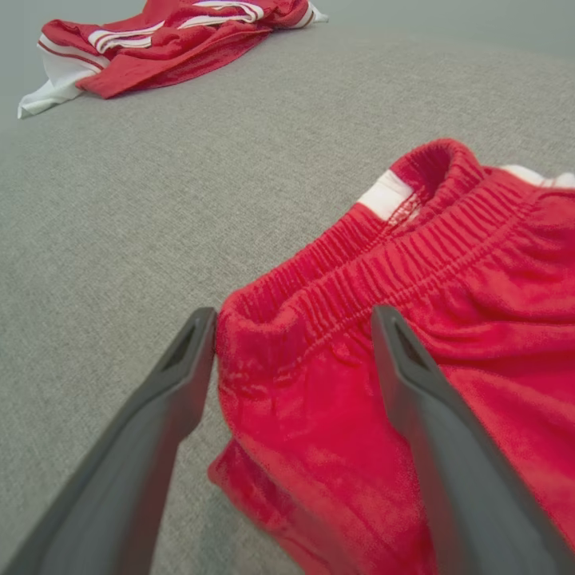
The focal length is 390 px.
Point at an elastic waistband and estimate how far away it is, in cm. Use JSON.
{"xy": [373, 258], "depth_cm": 11.6}
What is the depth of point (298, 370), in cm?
11.1
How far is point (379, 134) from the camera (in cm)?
23.3
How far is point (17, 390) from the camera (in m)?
0.18
